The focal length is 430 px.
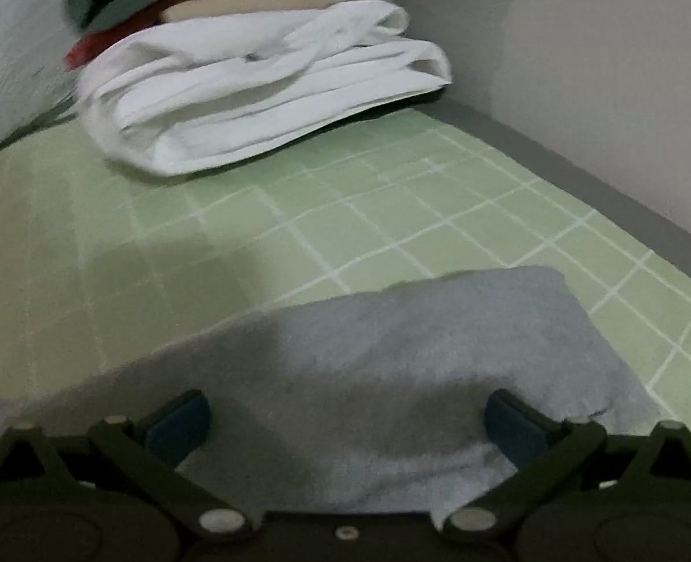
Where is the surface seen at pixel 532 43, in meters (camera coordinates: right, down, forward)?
(0.143, -0.184, 0.272)

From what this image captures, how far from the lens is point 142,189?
0.869 ft

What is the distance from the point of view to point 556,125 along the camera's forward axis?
285mm

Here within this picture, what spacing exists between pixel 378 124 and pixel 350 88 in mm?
58

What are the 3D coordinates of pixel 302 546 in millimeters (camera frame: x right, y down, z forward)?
(-6, 36, 50)

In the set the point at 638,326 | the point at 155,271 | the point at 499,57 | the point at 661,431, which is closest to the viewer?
the point at 661,431

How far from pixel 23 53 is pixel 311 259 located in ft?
1.345

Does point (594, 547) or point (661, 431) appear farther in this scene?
point (661, 431)

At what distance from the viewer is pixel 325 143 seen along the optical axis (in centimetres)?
30.0

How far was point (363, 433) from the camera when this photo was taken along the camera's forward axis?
0.455 feet

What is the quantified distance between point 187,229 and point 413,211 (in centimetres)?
12.8

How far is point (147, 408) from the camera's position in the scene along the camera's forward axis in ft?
0.478

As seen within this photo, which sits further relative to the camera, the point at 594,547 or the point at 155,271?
the point at 155,271

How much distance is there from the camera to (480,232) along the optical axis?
0.734 ft

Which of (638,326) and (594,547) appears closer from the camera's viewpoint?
(594,547)

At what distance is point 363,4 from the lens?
23.9 centimetres

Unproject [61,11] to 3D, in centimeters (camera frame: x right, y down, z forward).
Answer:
(-29.8, -28.4, 30.8)

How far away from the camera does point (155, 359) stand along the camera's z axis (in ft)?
0.536

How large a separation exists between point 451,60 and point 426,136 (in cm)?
10.2

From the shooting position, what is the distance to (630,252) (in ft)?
0.700

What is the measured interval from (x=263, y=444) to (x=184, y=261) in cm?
11.2

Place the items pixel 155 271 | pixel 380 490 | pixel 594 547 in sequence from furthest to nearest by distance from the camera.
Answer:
1. pixel 155 271
2. pixel 380 490
3. pixel 594 547

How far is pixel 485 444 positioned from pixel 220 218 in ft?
0.597
